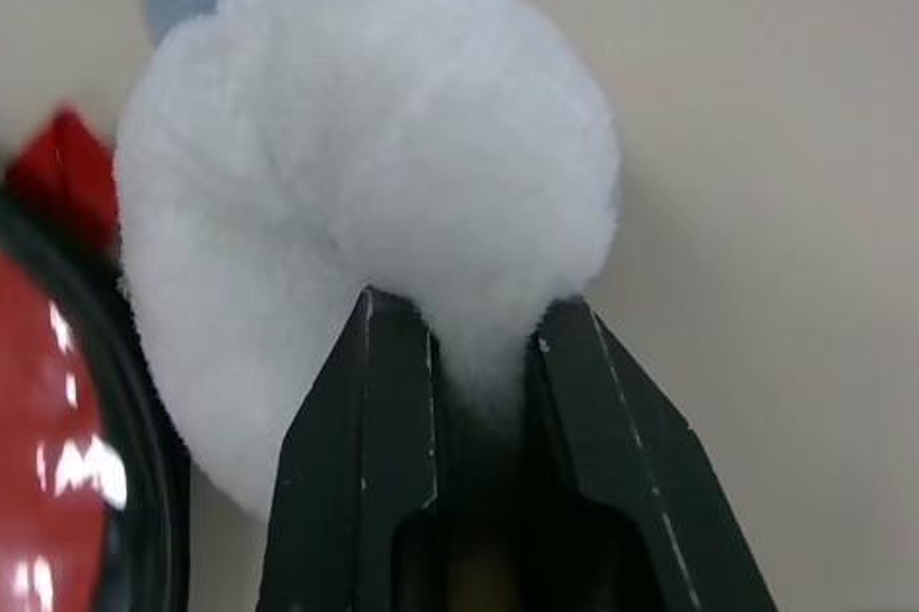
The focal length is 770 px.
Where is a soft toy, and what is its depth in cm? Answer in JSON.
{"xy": [356, 115], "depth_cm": 8.3}
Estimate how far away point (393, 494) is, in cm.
6.1
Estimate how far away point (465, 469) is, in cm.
7.4
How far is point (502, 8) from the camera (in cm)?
8.7
